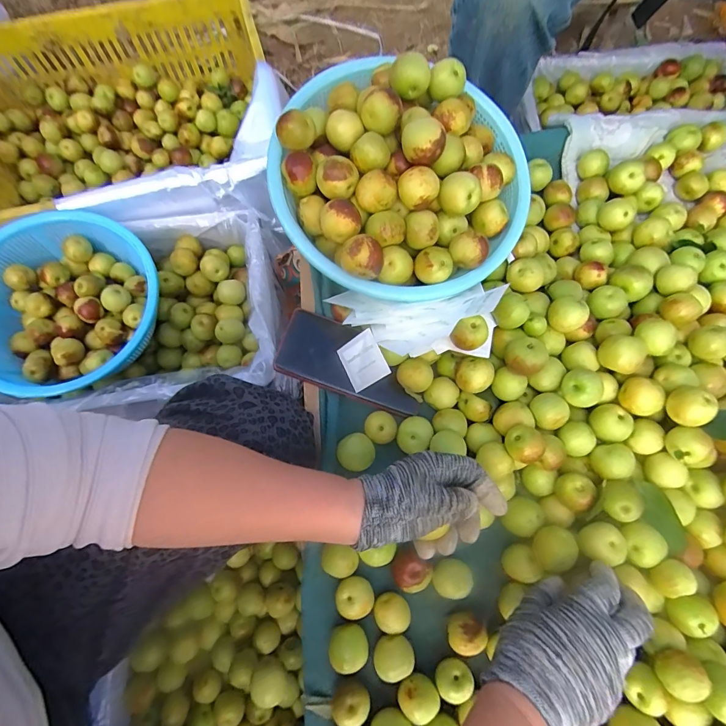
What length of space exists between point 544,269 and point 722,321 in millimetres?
189

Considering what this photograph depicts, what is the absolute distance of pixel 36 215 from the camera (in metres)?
0.582

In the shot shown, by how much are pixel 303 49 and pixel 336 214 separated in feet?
2.882

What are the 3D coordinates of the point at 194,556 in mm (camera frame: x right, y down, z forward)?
(-145, 166, 356)

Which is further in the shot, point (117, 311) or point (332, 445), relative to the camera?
point (117, 311)

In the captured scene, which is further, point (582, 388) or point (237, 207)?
point (237, 207)

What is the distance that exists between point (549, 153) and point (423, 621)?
574mm

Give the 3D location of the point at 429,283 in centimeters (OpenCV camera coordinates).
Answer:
(6.6, -7.8, 41.0)

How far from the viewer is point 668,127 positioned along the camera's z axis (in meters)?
0.557

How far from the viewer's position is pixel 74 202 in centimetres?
60.3

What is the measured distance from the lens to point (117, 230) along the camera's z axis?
60.0cm

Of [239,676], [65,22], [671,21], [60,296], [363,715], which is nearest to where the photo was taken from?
[363,715]

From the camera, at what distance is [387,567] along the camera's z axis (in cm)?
39.7

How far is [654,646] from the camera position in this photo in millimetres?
360

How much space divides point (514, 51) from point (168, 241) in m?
0.571

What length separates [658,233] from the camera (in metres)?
0.461

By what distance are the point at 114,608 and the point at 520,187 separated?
552 mm

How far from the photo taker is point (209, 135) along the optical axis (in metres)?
0.796

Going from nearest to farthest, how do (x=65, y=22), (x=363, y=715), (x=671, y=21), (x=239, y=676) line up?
(x=363, y=715) < (x=239, y=676) < (x=65, y=22) < (x=671, y=21)

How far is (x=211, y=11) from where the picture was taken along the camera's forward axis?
0.708 m

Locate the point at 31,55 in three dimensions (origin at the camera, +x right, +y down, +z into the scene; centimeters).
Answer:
(-56.8, -52.6, 71.1)

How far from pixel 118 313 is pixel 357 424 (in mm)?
412

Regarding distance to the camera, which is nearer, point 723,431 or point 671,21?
point 723,431
